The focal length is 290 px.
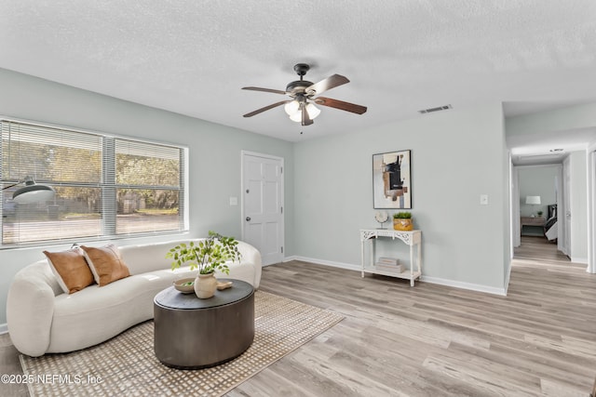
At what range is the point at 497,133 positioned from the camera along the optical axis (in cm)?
370

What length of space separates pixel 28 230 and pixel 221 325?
2333 mm

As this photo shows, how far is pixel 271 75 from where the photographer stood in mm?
2893

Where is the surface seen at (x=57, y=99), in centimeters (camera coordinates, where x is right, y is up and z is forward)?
(-253, 104, 307)

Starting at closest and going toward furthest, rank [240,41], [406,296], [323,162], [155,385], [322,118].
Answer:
1. [155,385]
2. [240,41]
3. [406,296]
4. [322,118]
5. [323,162]

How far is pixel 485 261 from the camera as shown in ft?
12.5

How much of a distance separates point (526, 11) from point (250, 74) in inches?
86.6

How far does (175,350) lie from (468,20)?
3116mm

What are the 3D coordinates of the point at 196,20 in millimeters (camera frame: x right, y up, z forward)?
(-712, 1242, 2041)

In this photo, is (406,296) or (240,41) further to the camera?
(406,296)

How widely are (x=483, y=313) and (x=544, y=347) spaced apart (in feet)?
2.32

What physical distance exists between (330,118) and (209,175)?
2.04 m

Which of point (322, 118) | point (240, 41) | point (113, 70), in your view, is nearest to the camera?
point (240, 41)

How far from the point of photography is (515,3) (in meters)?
1.86

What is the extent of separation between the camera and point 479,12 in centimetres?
196

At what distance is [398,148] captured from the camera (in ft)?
15.2

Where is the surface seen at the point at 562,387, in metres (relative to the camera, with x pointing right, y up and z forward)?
(1.68, -1.20, 1.86)

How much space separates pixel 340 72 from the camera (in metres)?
2.84

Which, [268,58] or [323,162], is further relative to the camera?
[323,162]

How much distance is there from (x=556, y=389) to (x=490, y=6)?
2486mm

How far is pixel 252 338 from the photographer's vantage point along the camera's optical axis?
2.42 metres

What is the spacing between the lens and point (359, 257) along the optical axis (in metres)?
5.04

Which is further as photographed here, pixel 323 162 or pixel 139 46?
pixel 323 162
